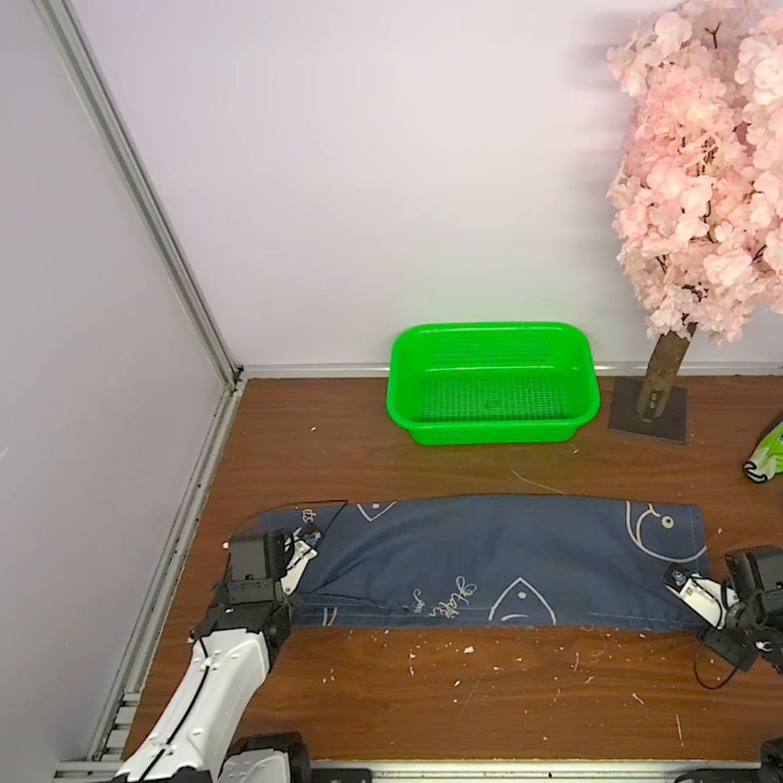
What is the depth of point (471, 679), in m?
0.844
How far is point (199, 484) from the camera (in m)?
1.109
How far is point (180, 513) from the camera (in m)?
1.087
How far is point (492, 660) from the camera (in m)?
0.865
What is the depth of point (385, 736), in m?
0.802
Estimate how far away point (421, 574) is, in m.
0.945
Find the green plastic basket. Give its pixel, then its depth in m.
(463, 383), 1.211 m
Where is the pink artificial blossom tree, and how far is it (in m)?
(753, 136), 0.661 m
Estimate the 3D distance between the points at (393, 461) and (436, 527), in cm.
16.9
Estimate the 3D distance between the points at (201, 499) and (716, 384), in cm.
101.0
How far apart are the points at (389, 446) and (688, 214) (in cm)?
64.1
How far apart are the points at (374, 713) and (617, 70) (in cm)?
88.5
